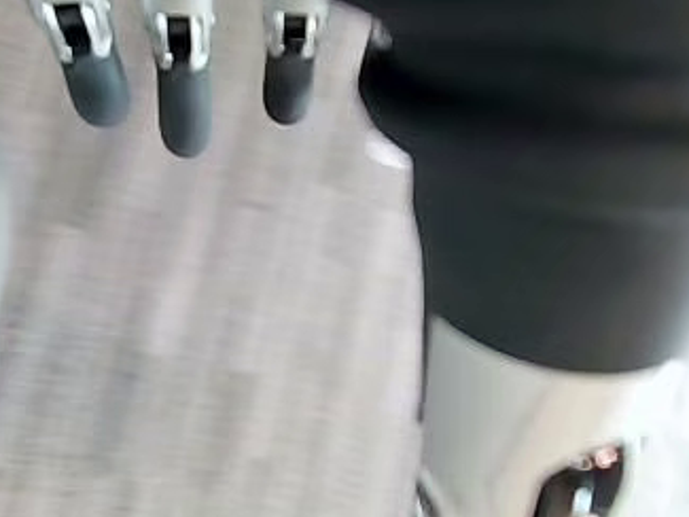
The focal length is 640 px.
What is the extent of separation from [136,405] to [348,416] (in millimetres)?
278

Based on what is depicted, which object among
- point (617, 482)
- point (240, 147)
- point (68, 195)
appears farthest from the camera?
point (240, 147)

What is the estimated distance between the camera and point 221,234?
2.296 feet

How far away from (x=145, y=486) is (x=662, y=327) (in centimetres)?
65.9

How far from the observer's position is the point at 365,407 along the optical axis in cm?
82.0

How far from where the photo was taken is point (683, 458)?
1253 mm

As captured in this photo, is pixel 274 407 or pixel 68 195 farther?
pixel 274 407

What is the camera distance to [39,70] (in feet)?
1.897

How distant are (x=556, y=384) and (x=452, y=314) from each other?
0.014 m

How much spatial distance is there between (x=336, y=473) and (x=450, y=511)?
73.6 cm

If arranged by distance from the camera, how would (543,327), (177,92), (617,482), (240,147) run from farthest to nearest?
1. (240,147)
2. (177,92)
3. (617,482)
4. (543,327)

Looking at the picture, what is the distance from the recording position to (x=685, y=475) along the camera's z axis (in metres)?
1.256

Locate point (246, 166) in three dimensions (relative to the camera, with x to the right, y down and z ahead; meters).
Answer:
(-0.112, -0.106, 0.721)

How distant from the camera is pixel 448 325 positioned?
0.077 meters

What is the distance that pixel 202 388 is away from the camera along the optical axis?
2.236 ft

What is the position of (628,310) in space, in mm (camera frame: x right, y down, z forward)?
(26, 5, 66)

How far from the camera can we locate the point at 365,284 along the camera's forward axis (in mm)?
823

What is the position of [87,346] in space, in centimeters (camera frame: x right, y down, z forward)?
(-25.3, 8.7, 60.4)

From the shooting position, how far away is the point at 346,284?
31.73 inches

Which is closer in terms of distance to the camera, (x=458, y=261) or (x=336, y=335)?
(x=458, y=261)

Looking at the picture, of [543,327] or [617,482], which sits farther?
[617,482]

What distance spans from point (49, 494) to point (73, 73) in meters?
0.540

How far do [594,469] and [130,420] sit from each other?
0.615 meters
